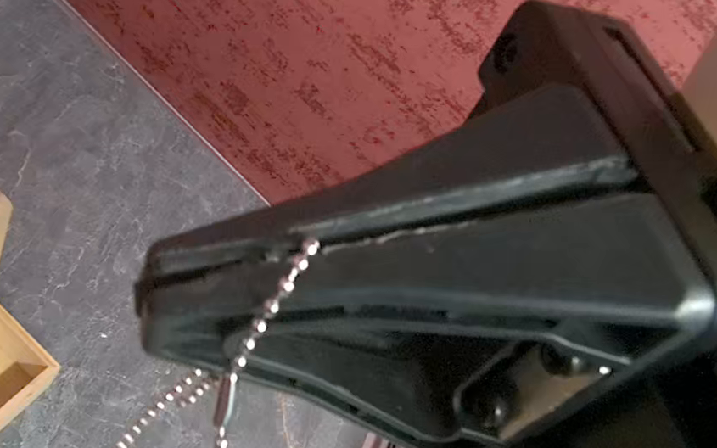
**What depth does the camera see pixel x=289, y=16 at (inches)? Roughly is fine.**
26 in

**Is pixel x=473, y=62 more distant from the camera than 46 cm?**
Yes

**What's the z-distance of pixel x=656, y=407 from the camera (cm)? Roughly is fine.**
10 cm

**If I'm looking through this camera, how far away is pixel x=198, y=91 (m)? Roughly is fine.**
0.73 m

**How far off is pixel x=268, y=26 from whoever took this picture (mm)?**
663 mm

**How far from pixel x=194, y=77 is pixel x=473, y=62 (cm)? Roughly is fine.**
34 cm

